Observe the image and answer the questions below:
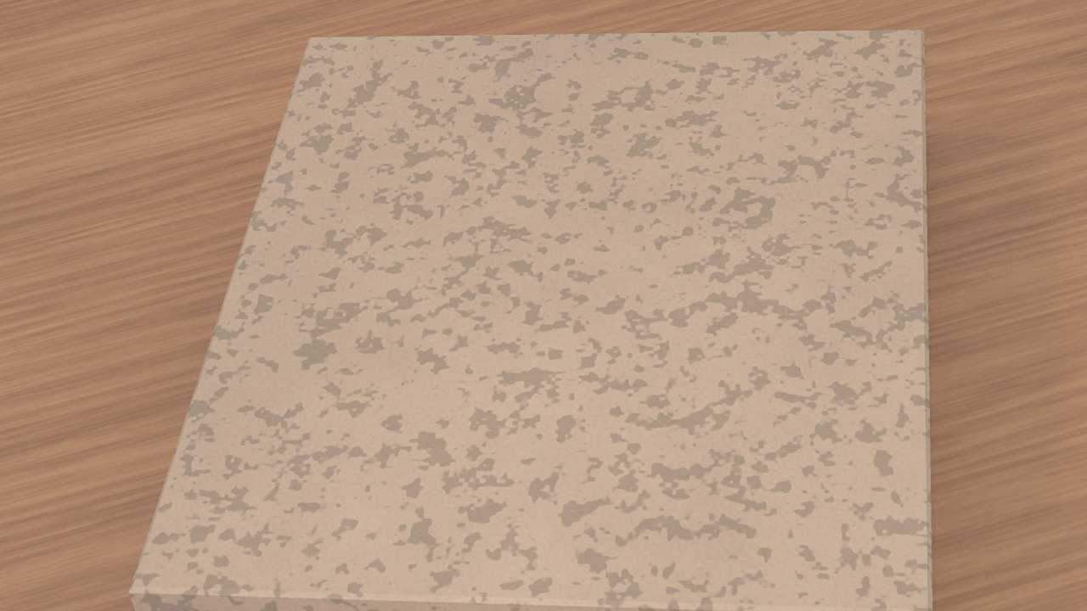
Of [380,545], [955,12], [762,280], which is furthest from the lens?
[955,12]

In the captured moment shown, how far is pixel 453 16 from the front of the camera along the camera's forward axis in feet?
1.812

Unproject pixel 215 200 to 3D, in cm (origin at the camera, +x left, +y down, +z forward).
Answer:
(7.8, -2.5, 50.8)

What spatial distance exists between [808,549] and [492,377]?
0.074 meters

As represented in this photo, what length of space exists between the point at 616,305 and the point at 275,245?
75 millimetres

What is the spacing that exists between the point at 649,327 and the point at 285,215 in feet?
0.284

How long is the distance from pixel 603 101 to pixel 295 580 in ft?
0.466

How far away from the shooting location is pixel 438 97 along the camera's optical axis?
0.479m

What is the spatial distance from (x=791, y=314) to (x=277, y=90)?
175 millimetres

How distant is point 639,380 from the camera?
0.408 meters

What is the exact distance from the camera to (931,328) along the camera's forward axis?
0.453m

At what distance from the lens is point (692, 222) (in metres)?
0.439

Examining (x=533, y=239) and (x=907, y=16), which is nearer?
(x=533, y=239)

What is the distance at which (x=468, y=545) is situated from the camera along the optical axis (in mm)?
383

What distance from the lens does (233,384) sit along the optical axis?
1.374 ft

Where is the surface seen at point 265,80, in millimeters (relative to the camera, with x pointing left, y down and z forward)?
(70, -57, 541)

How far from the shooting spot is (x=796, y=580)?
369 mm

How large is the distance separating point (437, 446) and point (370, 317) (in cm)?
3.9

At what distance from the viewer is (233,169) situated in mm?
516

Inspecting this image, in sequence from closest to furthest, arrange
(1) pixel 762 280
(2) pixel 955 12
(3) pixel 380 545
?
(3) pixel 380 545, (1) pixel 762 280, (2) pixel 955 12

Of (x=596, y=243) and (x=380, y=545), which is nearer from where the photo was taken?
(x=380, y=545)

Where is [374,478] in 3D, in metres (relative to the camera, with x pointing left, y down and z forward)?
(0.031, 0.032, 0.397)
